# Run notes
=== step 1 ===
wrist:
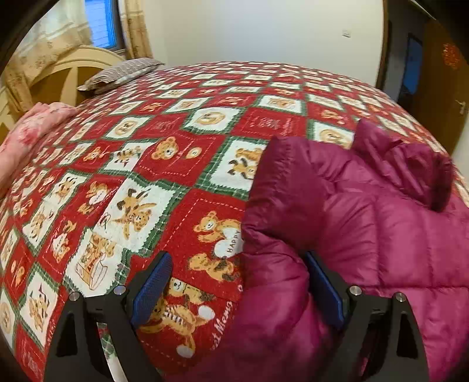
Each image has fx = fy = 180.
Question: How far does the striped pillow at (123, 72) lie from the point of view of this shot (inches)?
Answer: 30.0 inches from the camera.

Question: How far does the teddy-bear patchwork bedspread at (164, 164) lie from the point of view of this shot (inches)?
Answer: It's about 7.4 inches away.

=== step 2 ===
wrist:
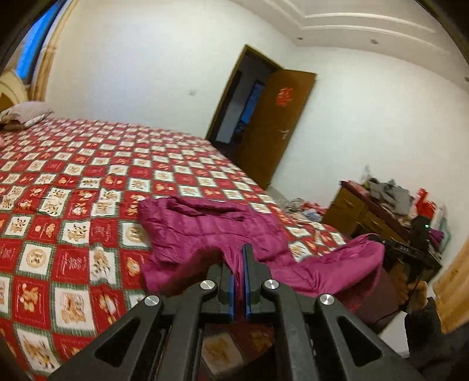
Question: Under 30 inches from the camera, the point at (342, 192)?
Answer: no

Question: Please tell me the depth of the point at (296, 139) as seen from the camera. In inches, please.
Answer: I'd estimate 93.7 inches.

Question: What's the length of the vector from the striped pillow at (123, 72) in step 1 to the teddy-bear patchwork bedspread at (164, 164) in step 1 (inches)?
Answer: I get 46.3 inches.

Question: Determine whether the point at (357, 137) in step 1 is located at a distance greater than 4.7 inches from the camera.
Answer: yes

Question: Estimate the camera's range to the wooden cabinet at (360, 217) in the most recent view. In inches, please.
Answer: 46.7 inches.

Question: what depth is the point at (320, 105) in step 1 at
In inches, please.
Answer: Estimated at 11.6 inches.

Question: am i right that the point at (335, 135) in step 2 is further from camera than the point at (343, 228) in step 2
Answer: yes

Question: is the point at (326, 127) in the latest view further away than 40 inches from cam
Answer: yes

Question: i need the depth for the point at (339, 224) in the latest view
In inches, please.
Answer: The point at (339, 224) in the latest view sits about 52.4 inches away.

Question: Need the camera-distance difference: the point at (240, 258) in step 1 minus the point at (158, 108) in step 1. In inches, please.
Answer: Roughly -8.5 inches.

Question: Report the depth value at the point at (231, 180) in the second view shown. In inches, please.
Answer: The depth is 35.2 inches.

